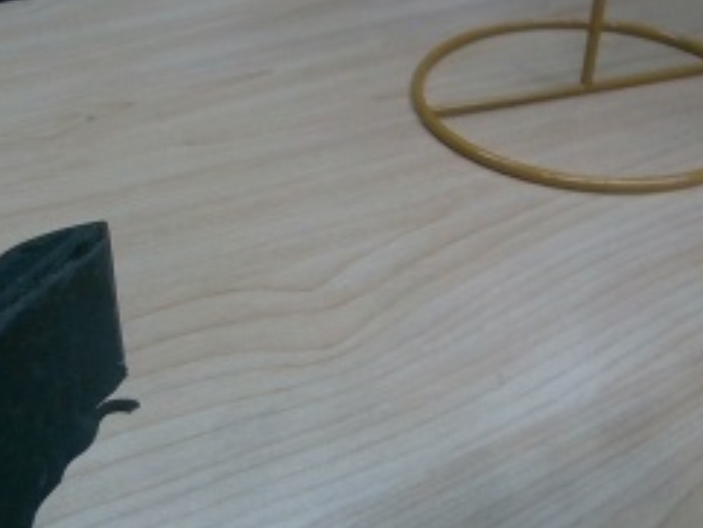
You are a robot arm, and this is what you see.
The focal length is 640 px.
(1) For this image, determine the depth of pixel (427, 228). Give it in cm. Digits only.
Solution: 22.7
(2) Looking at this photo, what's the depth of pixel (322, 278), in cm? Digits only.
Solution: 21.1
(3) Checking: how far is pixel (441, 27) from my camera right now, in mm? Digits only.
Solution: 357
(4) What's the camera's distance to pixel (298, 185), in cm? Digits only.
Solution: 25.1
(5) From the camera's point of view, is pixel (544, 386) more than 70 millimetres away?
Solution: yes
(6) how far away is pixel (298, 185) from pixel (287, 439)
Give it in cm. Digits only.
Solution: 11.3
